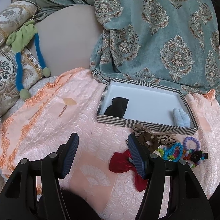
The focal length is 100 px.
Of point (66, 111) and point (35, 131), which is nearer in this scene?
point (35, 131)

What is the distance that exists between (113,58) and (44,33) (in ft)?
1.767

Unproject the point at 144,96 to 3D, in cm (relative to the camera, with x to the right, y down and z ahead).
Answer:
(13.7, -5.2, 39.9)

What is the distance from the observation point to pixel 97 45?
0.457 meters

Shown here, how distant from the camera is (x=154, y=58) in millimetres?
449

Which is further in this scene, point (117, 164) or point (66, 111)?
point (66, 111)

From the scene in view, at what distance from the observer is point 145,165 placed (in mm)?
67

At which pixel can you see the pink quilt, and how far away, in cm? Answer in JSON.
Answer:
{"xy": [57, 128], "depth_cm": 27.2}

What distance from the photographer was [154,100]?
0.386m

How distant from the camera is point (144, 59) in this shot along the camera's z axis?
1.534ft

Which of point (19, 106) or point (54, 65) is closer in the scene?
point (19, 106)

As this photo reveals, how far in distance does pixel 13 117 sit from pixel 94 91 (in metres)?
0.379

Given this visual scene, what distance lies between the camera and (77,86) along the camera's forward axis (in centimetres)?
44.8

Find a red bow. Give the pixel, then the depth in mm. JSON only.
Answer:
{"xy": [121, 162], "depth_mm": 199}

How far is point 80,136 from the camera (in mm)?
242

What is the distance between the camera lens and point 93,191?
0.542ft

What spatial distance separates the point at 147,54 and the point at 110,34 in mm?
206

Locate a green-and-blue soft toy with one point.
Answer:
(23, 39)

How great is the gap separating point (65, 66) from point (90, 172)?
2.134 ft

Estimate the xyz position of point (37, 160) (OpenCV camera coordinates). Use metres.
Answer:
(-0.061, 0.043, 0.065)
